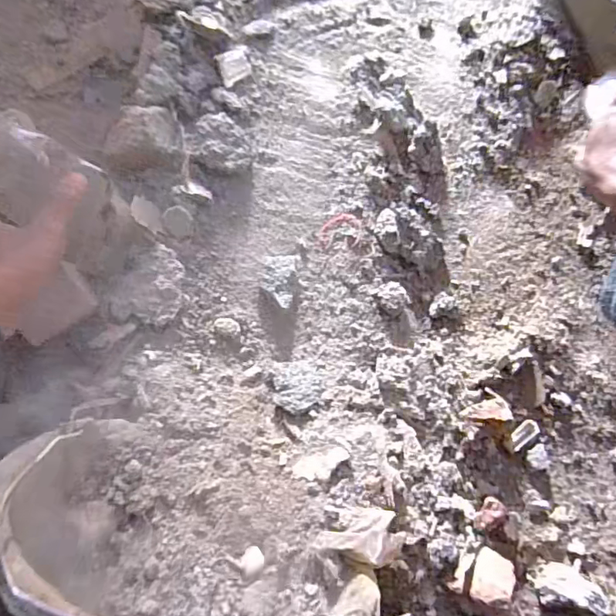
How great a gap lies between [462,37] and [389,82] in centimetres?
10.1

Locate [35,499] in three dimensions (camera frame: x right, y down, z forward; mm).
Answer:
(-184, 129, 353)

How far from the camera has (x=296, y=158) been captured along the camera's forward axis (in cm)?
53.5

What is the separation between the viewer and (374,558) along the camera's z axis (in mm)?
342

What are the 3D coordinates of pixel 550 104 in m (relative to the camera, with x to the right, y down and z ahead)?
(0.250, -0.210, 0.539)

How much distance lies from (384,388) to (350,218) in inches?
6.73

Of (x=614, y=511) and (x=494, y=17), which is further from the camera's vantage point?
(x=494, y=17)

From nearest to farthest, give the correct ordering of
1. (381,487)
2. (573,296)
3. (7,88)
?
(381,487), (573,296), (7,88)

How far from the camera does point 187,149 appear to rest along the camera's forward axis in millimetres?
508

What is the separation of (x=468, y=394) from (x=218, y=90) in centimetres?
38.9

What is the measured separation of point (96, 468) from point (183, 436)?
0.066 meters

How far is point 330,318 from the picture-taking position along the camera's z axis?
1.595ft

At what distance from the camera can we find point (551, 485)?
454 mm

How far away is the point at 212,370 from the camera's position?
0.458m

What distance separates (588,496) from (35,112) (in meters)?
0.642

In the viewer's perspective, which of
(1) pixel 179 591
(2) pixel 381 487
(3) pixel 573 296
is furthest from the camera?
(3) pixel 573 296

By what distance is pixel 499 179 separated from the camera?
0.527 meters

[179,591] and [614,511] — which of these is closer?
[179,591]

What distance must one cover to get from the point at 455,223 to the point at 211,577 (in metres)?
0.376

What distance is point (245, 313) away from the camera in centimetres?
49.3

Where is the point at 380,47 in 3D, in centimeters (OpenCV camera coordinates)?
(7.9, -28.4, 56.9)

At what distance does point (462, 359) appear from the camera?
475 mm

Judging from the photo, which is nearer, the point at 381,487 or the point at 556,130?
the point at 381,487
